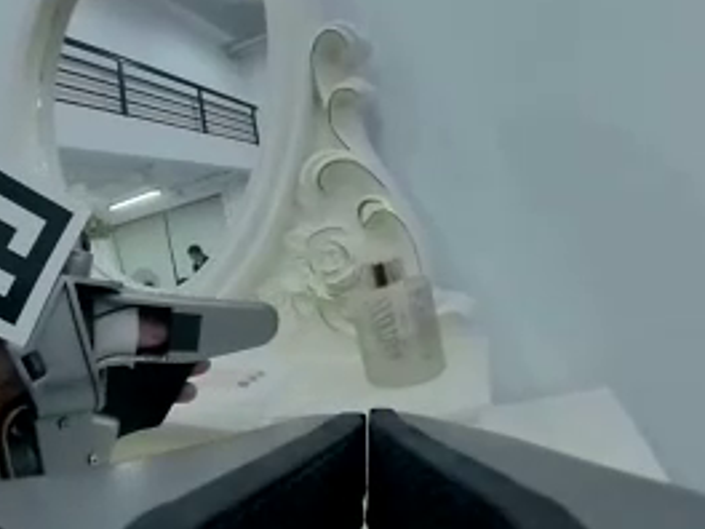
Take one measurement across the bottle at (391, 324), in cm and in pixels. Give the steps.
Physical size ≈ 6.4 cm
Endpoints: (355, 334), (436, 314)
Size in the image = √((436 - 355)² + (334 - 314)²) = 83 px
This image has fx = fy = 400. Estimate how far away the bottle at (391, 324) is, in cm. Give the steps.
Depth = focal length · physical size / size in the image = 400 · 6.4 / 83 = 30.8 cm
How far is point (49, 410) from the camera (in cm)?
13.1
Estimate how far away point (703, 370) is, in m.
0.354
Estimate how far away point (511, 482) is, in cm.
6.6
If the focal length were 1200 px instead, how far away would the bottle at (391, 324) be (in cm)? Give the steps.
Depth = focal length · physical size / size in the image = 1200 · 6.4 / 83 = 92.5 cm
